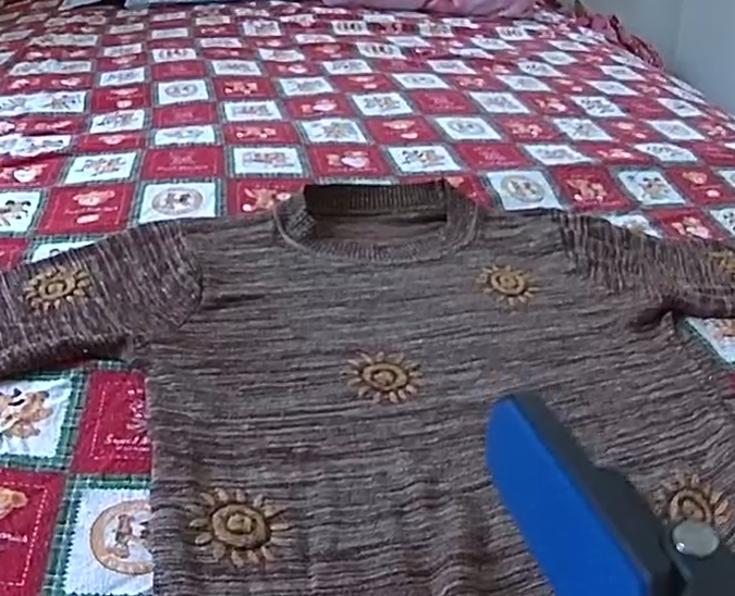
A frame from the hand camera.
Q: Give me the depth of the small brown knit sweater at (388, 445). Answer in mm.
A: 407
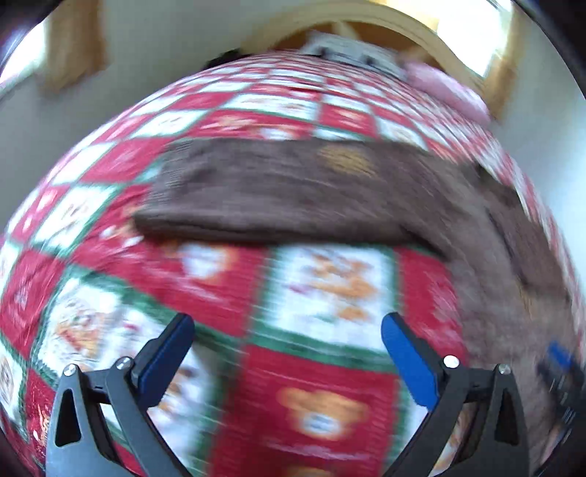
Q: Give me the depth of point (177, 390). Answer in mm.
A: 88
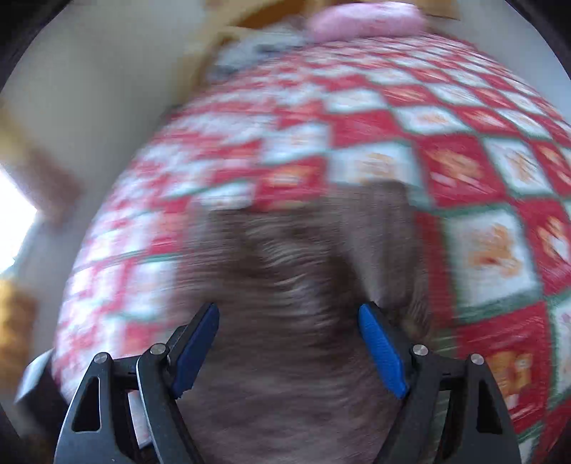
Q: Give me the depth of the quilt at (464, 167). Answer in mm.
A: 153
